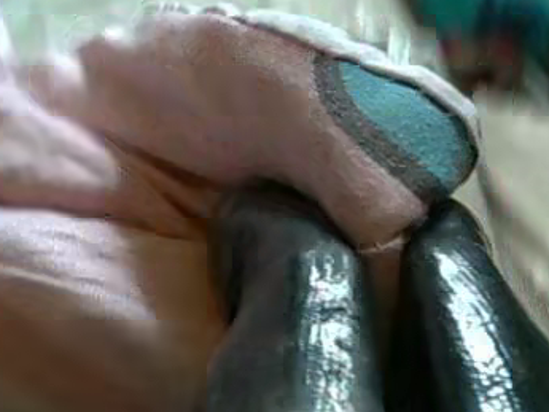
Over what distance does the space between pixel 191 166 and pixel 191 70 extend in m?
0.015

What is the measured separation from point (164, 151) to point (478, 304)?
6.4cm

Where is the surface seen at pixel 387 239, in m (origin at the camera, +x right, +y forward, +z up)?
(0.012, 0.069, -0.004)

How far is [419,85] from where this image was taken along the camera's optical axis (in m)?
0.075

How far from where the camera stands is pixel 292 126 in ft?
0.252

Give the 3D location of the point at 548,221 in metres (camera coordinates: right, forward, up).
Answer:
(0.346, 0.786, -0.021)

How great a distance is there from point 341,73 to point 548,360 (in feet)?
0.130

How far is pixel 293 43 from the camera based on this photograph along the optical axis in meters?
0.083

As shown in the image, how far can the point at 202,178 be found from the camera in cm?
10.2

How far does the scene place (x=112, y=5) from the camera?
0.560 m

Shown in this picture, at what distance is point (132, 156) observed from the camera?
113 millimetres

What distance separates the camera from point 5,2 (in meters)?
0.476

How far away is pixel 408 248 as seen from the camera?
2.65 inches

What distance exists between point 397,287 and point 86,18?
1.707 ft

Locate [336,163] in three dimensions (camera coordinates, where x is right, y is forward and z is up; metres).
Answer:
(0.007, 0.072, 0.005)

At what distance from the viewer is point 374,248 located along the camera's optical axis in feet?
0.226
